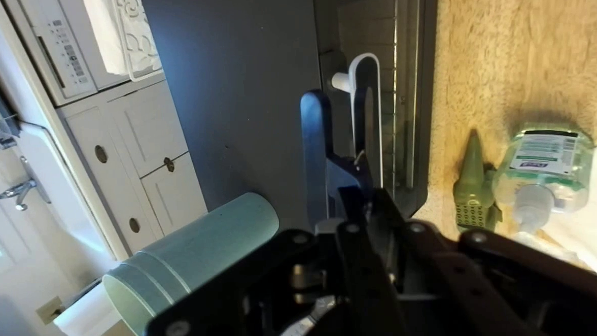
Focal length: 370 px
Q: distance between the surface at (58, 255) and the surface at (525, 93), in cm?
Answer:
205.3 centimetres
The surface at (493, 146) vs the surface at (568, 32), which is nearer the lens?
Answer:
the surface at (568, 32)
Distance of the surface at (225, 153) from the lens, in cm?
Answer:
39.0 centimetres
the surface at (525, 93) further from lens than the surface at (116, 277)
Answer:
yes
